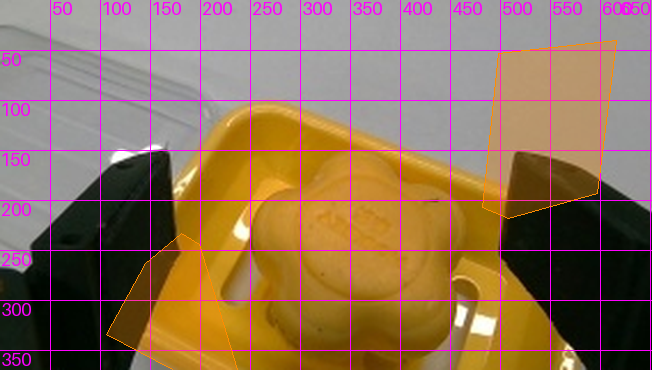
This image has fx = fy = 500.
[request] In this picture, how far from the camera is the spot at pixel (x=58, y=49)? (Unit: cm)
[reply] 23.6 centimeters
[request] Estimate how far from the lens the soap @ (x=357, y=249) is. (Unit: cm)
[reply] 14.0 centimeters
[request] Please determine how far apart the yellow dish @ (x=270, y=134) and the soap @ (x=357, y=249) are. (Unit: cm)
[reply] 6.2 centimeters
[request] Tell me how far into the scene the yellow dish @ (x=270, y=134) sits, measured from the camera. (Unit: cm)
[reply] 18.1 centimeters
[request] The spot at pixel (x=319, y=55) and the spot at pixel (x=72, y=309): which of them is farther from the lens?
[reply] the spot at pixel (x=319, y=55)
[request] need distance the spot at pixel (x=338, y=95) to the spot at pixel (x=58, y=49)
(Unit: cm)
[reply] 14.1 centimeters
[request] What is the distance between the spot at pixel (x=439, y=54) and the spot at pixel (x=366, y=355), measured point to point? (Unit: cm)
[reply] 15.1 centimeters
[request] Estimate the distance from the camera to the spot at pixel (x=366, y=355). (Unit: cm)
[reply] 15.6 centimeters
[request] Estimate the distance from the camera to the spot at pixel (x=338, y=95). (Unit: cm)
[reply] 22.8 centimeters
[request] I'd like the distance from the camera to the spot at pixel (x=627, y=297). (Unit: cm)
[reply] 7.2 centimeters
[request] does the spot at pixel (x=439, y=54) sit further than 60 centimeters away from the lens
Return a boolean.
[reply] false
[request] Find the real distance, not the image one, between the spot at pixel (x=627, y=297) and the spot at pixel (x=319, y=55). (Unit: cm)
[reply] 19.0 centimeters
